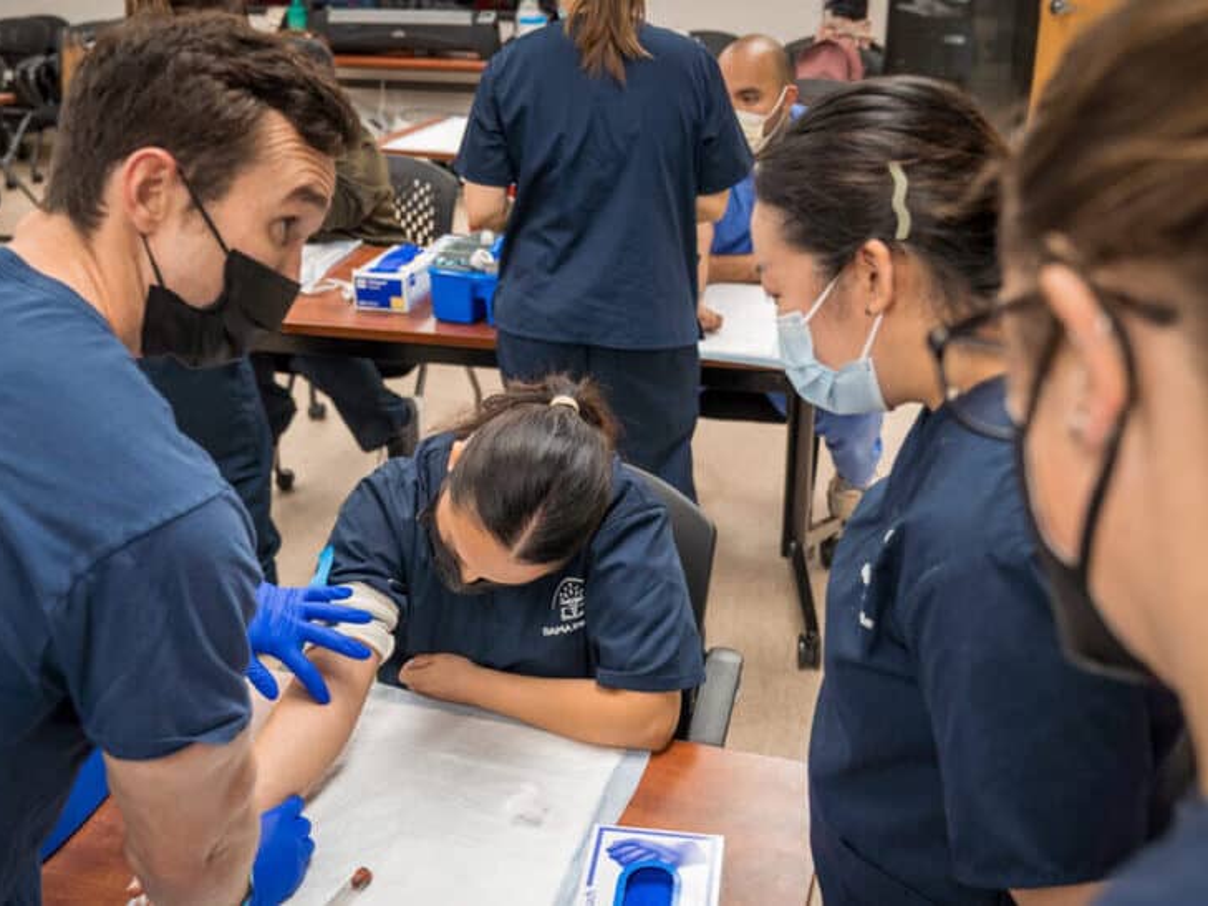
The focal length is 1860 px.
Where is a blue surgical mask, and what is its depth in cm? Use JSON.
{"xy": [822, 378], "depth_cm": 138.4}
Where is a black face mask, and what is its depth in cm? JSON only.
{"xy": [1076, 575], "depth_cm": 83.6}
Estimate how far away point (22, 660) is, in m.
1.05
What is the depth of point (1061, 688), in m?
1.03
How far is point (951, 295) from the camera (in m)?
1.18
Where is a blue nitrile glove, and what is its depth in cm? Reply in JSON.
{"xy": [297, 631], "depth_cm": 146.9}
